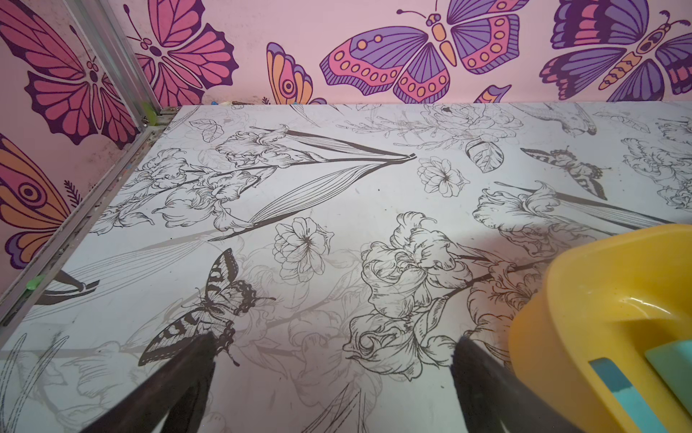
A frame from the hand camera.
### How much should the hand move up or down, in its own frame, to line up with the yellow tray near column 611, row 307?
5.3 centimetres down

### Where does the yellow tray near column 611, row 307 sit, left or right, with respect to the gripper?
right

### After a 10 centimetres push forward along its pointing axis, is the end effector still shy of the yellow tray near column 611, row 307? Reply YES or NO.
NO

